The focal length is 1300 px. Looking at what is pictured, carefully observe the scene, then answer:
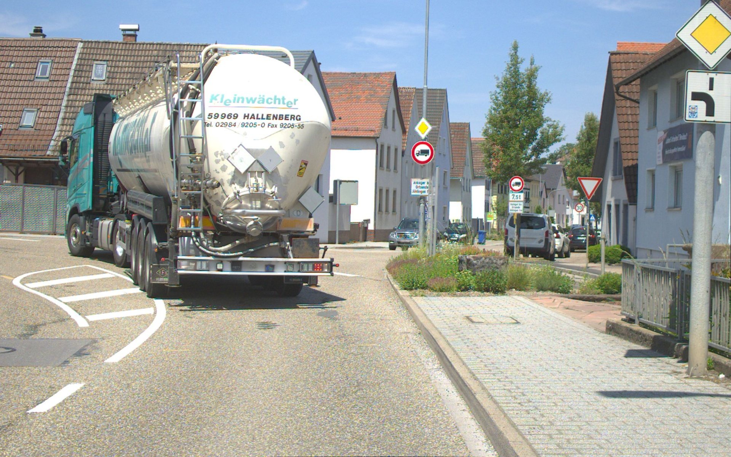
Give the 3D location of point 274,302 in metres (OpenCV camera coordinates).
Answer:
(-1.40, 1.23, 20.70)

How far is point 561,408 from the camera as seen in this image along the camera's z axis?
364 inches

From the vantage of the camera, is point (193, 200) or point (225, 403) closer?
point (225, 403)

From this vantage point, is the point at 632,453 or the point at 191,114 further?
the point at 191,114

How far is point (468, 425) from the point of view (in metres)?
9.17

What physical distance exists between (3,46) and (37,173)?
7.04 meters

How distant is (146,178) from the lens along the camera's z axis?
25453 mm

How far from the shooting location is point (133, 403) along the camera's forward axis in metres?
10.3

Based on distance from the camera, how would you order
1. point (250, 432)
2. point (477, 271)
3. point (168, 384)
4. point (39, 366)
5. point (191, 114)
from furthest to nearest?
point (477, 271) > point (191, 114) > point (39, 366) > point (168, 384) > point (250, 432)

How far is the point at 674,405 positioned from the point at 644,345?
13.6ft

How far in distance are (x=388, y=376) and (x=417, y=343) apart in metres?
2.77

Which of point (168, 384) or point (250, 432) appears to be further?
point (168, 384)

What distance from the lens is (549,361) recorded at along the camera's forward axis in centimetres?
1193

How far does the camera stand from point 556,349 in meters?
13.1

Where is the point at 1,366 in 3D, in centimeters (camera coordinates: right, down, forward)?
(-345, 135, 1242)

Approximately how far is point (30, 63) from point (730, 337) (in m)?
49.5

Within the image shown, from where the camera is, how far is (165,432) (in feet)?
29.5

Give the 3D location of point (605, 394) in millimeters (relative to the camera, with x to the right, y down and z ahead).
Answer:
(1824, 1276, 9820)

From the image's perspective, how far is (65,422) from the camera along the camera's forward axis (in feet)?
30.2

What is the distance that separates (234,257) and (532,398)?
9335 mm

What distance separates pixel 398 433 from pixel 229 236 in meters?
12.7

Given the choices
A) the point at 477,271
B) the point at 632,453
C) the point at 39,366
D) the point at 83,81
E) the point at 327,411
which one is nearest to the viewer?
the point at 632,453

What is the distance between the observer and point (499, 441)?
8322 mm
